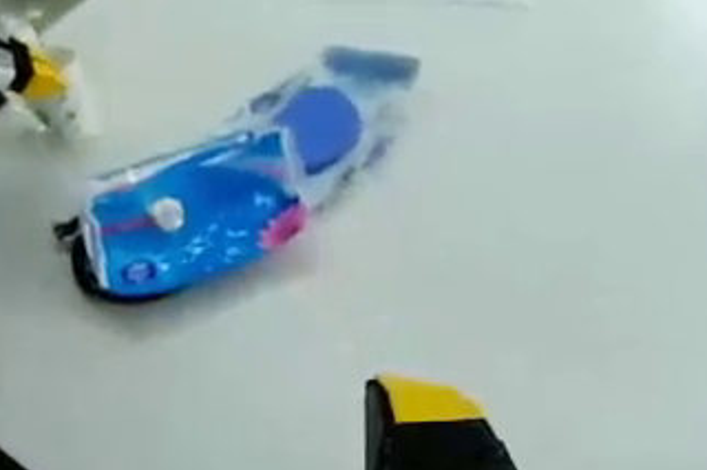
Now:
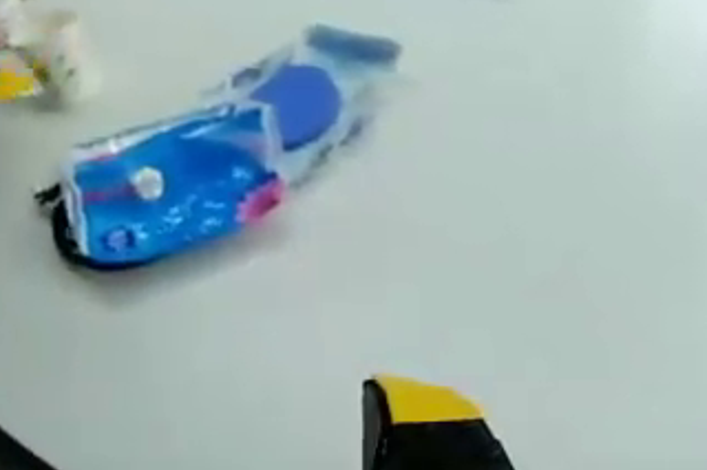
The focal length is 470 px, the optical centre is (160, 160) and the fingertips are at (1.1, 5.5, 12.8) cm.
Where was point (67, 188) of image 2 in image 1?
[85, 221]
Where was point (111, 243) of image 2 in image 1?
[132, 276]
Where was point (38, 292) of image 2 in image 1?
[58, 327]
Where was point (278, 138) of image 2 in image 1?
[299, 163]
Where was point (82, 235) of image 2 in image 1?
[102, 268]
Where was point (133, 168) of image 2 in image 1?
[152, 199]
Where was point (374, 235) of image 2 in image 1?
[400, 256]
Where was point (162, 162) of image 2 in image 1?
[181, 191]
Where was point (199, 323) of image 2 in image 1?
[221, 356]
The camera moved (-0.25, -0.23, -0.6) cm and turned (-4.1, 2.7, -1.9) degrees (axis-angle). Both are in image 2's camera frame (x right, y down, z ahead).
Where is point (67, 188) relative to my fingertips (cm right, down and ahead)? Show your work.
In image 1: (85, 221)
Lens distortion: small
Without the rotation = (85, 221) rotated by (4.1, -2.7, 1.9) degrees = (61, 185)
Shift in x = 61 - 67 = -6 px, too small to triangulate
Depth by eye ~ 28.0 cm
Right of the camera = (x - centre x) * depth / focal length = (67 - 160) * 28.0 / 470 = -5.5 cm
Down from the camera = (y - centre y) * depth / focal length = (188 - 160) * 28.0 / 470 = 1.7 cm
Offset = (right, down, depth) - fingertips = (-5.5, 1.7, 28.0) - (1.1, 5.5, 12.8) = (-6.6, -3.8, 15.2) cm
Is that point where the fingertips would close? no
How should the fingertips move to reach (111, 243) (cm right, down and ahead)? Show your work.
In image 1: (132, 276)
Lens distortion: small
Without the rotation = (132, 276) rotated by (4.1, -2.7, 1.9) degrees = (107, 240)
Shift in x = 107 - 111 = -4 px, too small to triangulate
Depth by eye ~ 27.7 cm
Right of the camera = (x - centre x) * depth / focal length = (111 - 160) * 27.7 / 470 = -2.9 cm
Down from the camera = (y - centre y) * depth / focal length = (243 - 160) * 27.7 / 470 = 4.9 cm
Offset = (right, down, depth) - fingertips = (-2.9, 4.9, 27.7) - (1.1, 5.5, 12.8) = (-4.0, -0.6, 14.9) cm
Is that point where the fingertips would close? no
